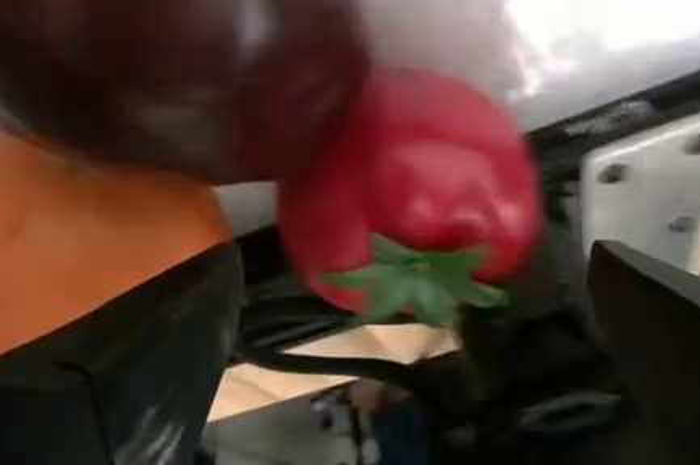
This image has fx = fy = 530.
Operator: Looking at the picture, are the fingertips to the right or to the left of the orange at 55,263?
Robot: Right.
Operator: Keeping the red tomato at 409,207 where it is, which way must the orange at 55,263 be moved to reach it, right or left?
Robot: Right.
